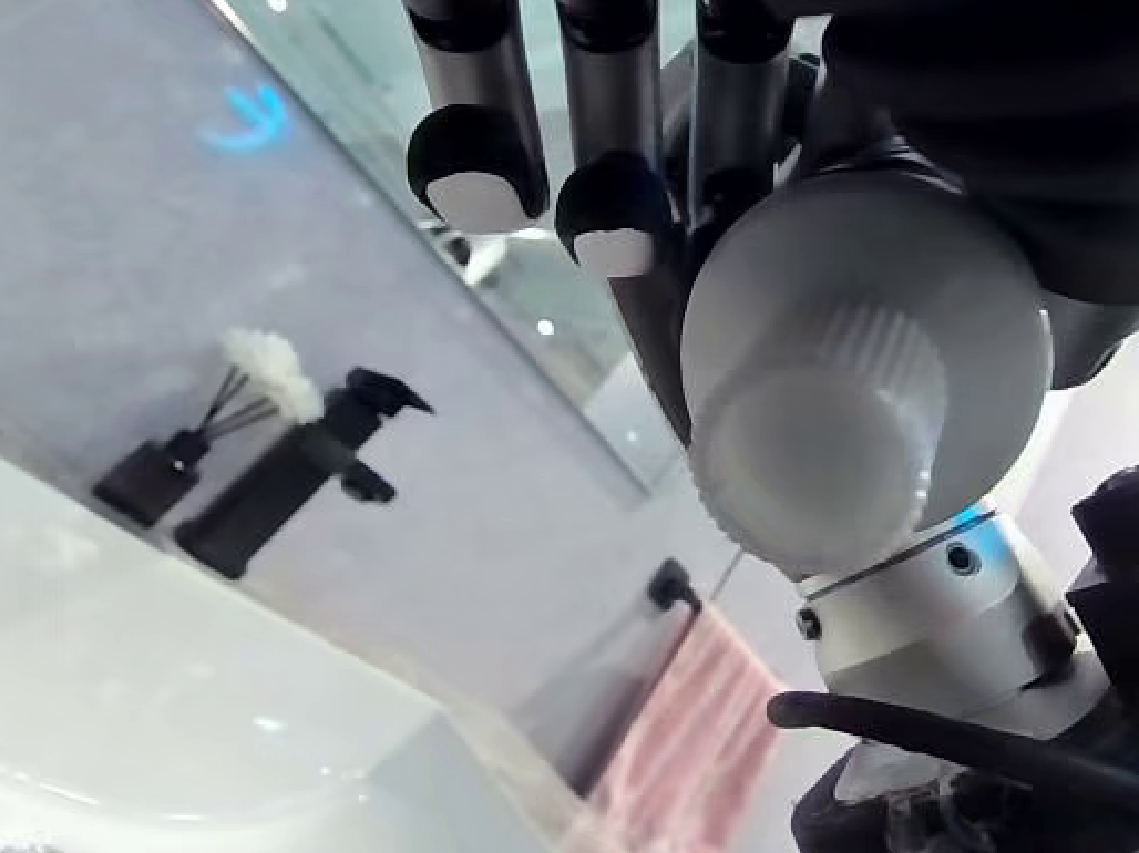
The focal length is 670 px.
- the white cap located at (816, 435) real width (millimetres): 29
